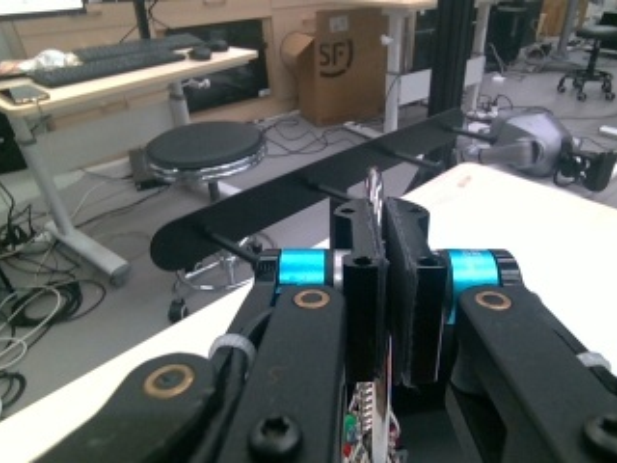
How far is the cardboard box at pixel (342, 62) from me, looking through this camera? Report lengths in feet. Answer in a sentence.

The depth is 8 feet.

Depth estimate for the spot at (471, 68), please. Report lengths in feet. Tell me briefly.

Depth: 8 feet.

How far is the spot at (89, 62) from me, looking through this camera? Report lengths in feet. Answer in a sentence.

The camera is 4 feet from the spot at (89, 62).

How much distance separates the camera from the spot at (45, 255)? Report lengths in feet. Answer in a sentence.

That's 5 feet.

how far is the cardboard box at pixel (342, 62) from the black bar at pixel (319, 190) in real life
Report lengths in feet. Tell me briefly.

~8 feet

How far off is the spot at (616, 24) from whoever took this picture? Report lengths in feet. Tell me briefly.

Around 12 feet.

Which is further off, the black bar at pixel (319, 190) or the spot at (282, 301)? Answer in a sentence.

The black bar at pixel (319, 190) is the more distant one.

